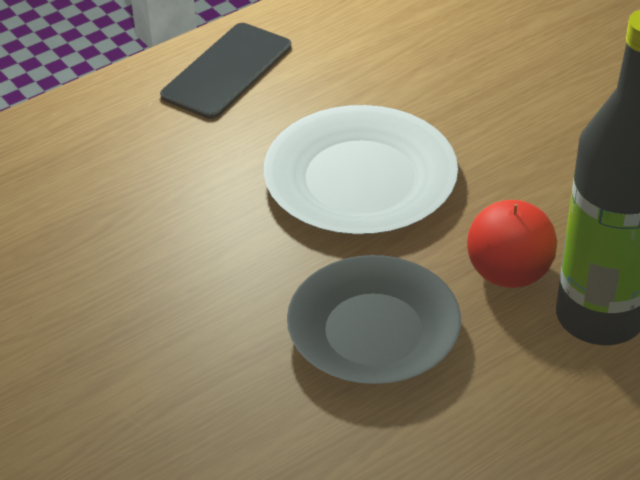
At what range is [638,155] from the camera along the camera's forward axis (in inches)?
40.69

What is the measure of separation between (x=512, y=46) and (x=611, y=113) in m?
0.449

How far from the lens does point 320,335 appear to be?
117.6 cm

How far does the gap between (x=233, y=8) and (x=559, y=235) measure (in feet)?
5.796

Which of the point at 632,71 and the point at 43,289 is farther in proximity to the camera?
the point at 43,289

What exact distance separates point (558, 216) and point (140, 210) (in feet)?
1.264

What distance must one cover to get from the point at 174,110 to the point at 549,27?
1.349 ft

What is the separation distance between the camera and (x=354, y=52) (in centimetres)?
146.8

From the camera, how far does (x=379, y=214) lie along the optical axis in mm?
1279

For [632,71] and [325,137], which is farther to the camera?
[325,137]

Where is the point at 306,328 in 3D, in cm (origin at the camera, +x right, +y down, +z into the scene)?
(-1.1, 7.4, 117.4)

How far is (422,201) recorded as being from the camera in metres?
1.284

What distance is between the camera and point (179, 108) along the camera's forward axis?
1408mm

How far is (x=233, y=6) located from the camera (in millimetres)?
2924

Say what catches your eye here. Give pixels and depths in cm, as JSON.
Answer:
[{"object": "plate", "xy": [360, 169], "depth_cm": 132.9}]

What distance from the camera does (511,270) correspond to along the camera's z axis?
117.7 cm

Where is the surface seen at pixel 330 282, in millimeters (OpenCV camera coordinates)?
(9, 37, 1211)

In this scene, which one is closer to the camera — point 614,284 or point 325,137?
point 614,284
